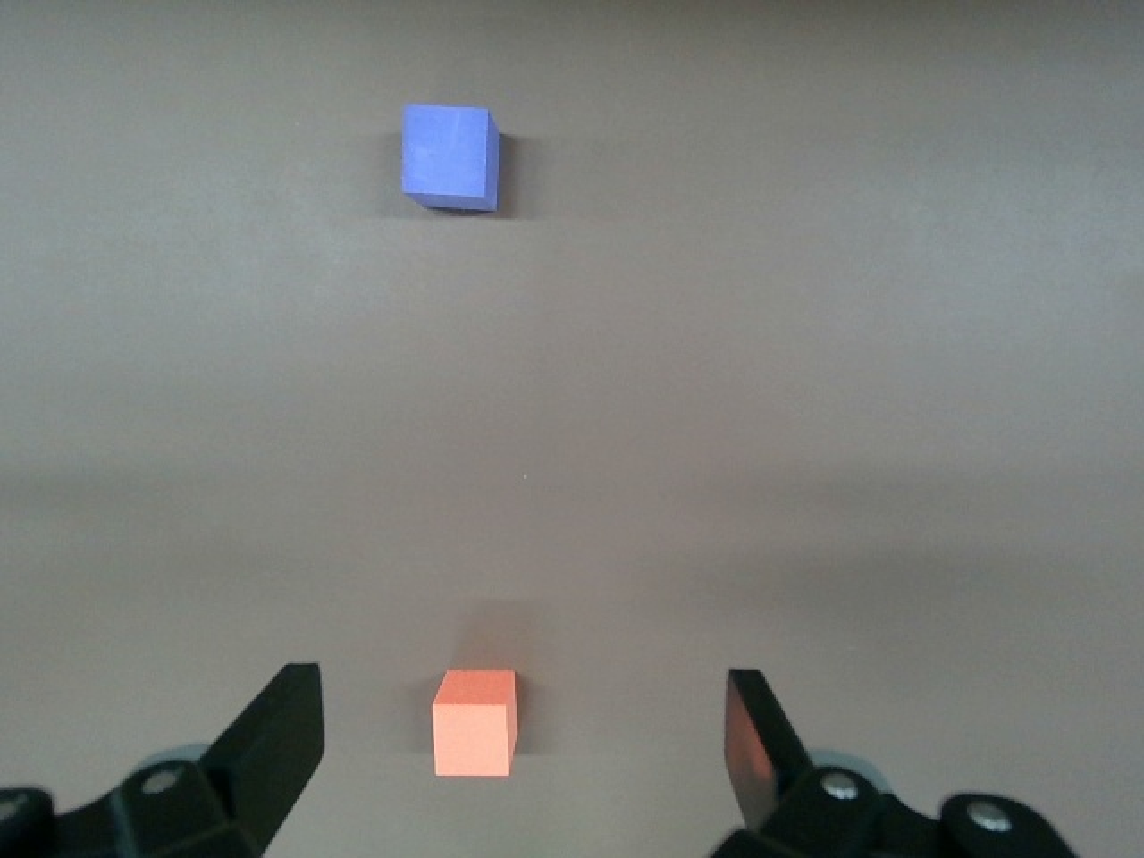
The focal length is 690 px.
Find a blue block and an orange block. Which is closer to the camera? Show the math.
Blue block: at (451, 143), depth ≈ 48.3 cm
Orange block: at (474, 705), depth ≈ 55.7 cm
Compare the depths: 48.3 < 55.7
Answer: blue block
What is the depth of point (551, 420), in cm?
57.2
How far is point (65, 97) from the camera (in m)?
0.536
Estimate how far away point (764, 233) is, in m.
0.545
